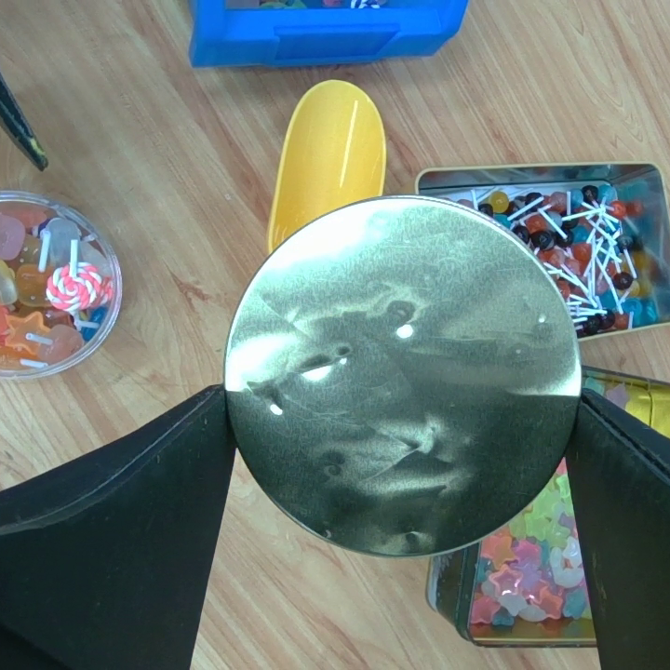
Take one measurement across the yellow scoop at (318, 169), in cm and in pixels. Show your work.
Actual size ~ 5.8 cm
Endpoints: (279, 162), (384, 181)
Apparent size = sqrt((384 - 279)**2 + (181 - 162)**2) = 107 px
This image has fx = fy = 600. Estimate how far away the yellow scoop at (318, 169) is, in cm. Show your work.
Distance from the camera = focal length * actual size / apparent size = 600 * 5.8 / 107 = 32.5 cm
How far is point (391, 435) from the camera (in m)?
0.134
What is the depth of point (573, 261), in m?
0.421
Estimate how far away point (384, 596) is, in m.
0.378
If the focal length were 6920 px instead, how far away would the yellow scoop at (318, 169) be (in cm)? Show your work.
Distance from the camera = focal length * actual size / apparent size = 6920 * 5.8 / 107 = 375.1 cm
